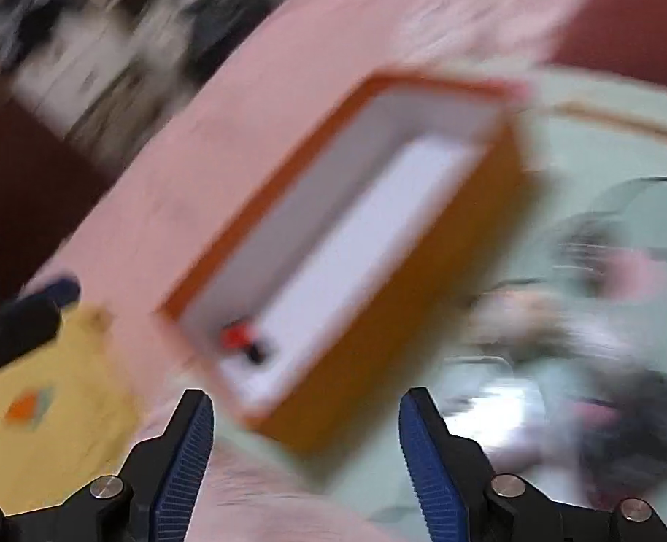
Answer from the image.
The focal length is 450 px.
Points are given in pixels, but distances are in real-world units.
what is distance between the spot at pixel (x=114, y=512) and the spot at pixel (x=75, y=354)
Just about 640 mm.

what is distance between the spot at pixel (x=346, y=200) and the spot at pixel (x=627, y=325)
Just about 213 mm.

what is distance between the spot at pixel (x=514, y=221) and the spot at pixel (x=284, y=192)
Just about 156 mm.

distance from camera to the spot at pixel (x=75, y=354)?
Somewhere near 595 mm.

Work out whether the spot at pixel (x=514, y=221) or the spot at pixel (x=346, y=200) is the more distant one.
The spot at pixel (x=346, y=200) is further.

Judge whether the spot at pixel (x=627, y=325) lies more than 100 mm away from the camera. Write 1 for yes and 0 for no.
1

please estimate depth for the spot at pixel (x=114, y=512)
Close to 66 mm.

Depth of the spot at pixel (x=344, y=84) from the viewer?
Somewhere near 719 mm.

